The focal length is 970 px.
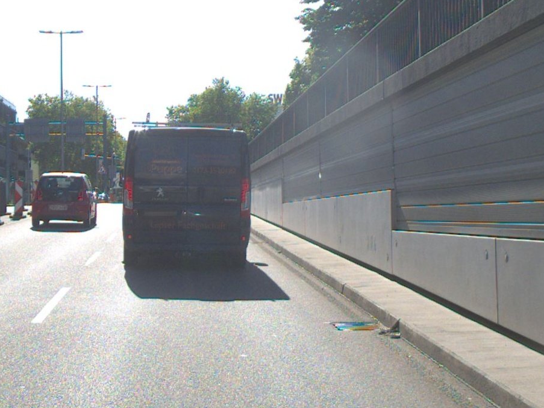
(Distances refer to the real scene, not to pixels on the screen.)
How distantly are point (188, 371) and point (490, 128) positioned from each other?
3594mm

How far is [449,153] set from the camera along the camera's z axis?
1037cm

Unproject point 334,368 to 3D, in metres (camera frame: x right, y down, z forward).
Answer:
(0.48, 1.23, 7.78)

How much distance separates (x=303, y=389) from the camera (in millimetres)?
6892

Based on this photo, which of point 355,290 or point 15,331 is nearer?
point 15,331

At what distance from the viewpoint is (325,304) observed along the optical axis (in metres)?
11.5

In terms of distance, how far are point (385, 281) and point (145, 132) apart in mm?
4465

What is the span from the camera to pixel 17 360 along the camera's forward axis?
25.4 feet

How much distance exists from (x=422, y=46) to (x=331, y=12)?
37.8m

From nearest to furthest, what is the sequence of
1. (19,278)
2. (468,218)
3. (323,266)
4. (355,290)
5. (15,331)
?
(15,331)
(468,218)
(355,290)
(19,278)
(323,266)

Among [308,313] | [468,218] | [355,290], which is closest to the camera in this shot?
[468,218]

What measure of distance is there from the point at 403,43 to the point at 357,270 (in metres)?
3.08

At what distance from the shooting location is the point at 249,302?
11.4 m

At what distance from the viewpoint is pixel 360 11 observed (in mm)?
46723

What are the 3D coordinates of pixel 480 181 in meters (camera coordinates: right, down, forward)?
(1.96, -0.21, 9.40)

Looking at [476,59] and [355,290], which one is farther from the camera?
[355,290]

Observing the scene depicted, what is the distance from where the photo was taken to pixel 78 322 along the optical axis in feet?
31.7

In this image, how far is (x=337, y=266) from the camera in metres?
14.5

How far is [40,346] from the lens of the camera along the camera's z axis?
27.4ft

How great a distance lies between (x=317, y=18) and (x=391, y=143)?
36.3 meters

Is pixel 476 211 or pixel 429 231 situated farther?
pixel 429 231

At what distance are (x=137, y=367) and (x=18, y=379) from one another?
0.88 metres

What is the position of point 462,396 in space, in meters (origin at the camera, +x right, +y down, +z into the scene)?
(1.31, 1.27, 6.92)
